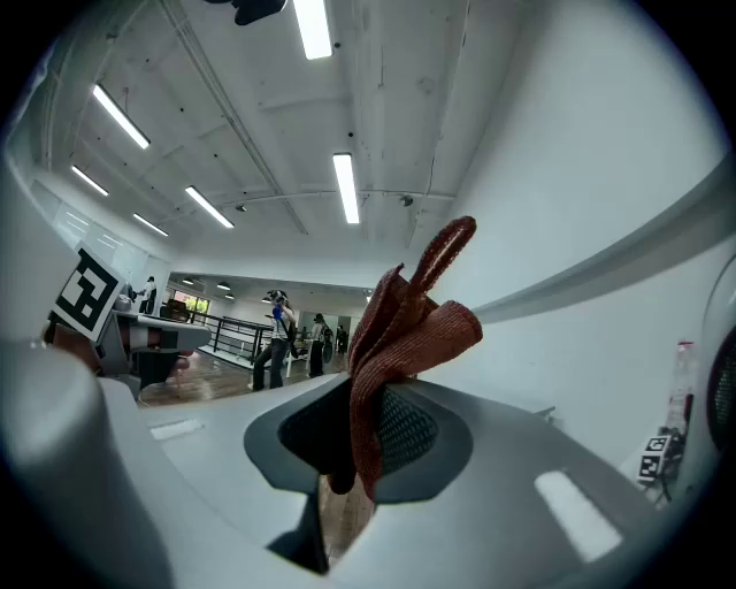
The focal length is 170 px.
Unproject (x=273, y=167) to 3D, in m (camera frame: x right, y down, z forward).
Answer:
(-1.410, -1.830, 2.088)

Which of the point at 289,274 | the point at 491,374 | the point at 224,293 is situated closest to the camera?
the point at 491,374

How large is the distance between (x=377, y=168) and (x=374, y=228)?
119.8 cm

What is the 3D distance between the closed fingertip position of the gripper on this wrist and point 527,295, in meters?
1.450

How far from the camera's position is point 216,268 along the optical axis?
3.691 m

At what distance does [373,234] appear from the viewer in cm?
325.7

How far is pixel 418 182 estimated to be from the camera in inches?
82.69

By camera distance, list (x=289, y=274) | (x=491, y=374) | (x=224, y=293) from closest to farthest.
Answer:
1. (x=491, y=374)
2. (x=289, y=274)
3. (x=224, y=293)

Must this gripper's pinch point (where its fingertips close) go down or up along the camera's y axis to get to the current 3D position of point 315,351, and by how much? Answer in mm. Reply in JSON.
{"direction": "down", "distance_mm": 1258}

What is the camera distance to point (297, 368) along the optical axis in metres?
3.954

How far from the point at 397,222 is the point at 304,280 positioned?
2152mm

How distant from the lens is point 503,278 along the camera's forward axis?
1.116m

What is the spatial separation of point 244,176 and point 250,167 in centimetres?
29.0

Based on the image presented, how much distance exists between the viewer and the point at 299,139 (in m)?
1.687

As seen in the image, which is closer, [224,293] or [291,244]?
[291,244]

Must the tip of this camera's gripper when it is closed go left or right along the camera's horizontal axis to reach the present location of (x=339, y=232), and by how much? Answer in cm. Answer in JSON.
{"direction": "left", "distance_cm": 58.9}

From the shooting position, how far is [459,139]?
1290 mm

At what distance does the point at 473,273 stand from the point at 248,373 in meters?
3.987

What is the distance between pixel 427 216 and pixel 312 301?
163.96 inches

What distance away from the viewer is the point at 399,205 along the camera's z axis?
99.43 inches

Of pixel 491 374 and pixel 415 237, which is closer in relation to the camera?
pixel 491 374

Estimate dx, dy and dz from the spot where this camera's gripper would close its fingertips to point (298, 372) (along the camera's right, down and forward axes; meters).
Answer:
(-1.620, 1.864, 3.597)

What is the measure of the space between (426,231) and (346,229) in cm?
155.5

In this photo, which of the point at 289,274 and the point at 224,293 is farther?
the point at 224,293

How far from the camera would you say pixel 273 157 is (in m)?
1.914

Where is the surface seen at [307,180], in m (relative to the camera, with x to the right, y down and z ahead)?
(-0.921, -1.685, 2.327)

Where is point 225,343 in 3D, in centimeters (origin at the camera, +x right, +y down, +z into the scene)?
(-350.6, 131.3, 351.0)
